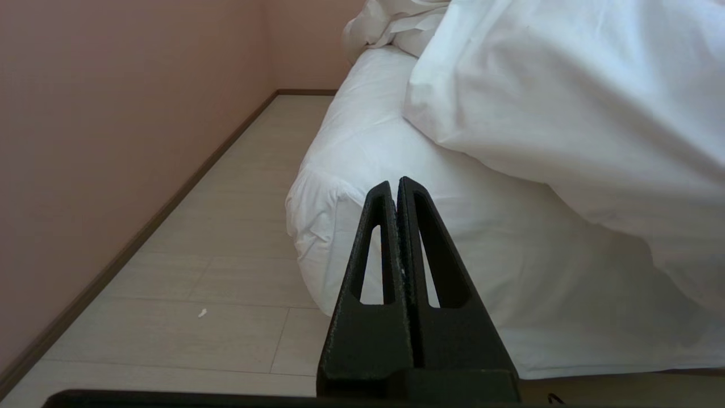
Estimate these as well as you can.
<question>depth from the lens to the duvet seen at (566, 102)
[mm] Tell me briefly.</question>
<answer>Maybe 325 millimeters.</answer>
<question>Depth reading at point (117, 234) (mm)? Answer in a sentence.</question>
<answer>It's 1144 millimeters away.</answer>
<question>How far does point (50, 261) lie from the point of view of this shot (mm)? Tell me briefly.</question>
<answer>Estimated at 915 millimeters.</answer>
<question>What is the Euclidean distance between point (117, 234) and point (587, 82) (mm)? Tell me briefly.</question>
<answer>About 1286 millimeters, straight-line.</answer>
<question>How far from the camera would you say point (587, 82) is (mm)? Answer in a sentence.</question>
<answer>The camera is 308 millimeters from point (587, 82).</answer>
